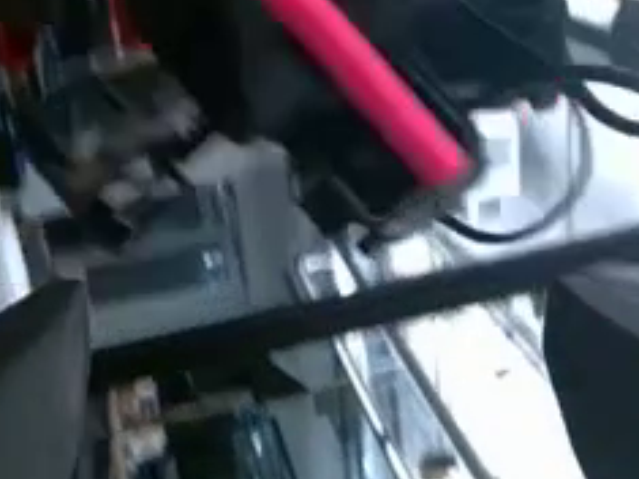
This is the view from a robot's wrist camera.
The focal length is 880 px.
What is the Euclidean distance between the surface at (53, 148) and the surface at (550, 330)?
roughly 205 millimetres
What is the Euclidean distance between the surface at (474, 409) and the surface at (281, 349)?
roughly 4294 millimetres
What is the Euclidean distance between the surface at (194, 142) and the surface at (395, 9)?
roughly 74 millimetres
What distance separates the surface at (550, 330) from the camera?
roughly 112 millimetres
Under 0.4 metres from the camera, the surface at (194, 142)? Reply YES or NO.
YES
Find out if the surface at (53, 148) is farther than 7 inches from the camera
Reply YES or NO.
YES
